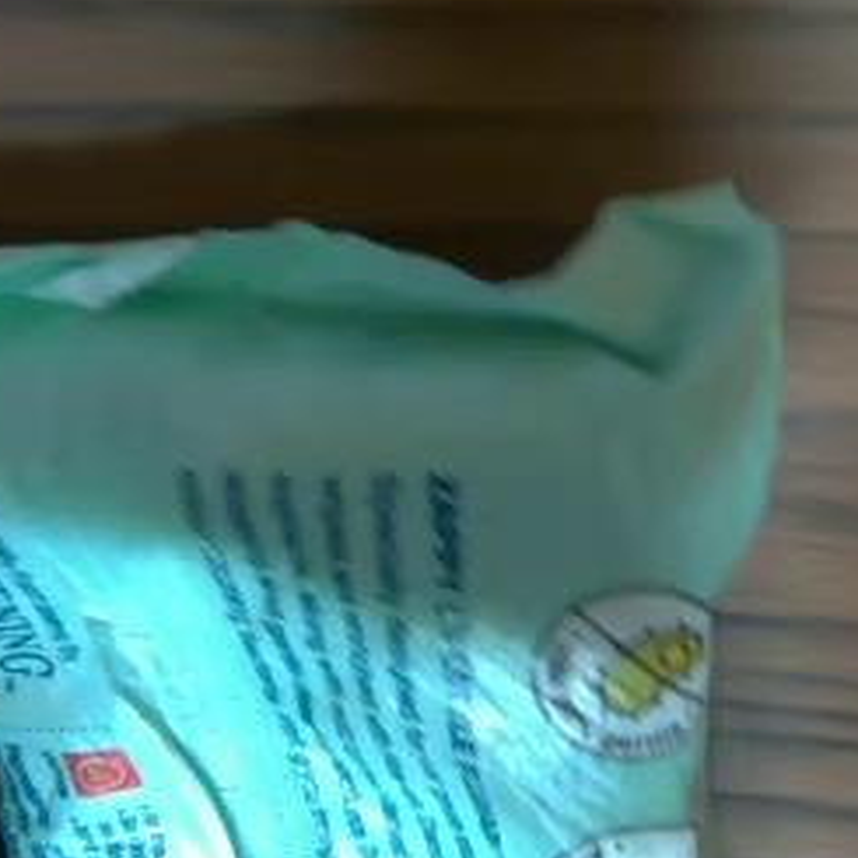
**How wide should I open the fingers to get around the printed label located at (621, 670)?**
1.2 centimetres

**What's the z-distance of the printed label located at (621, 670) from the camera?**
8.0 centimetres

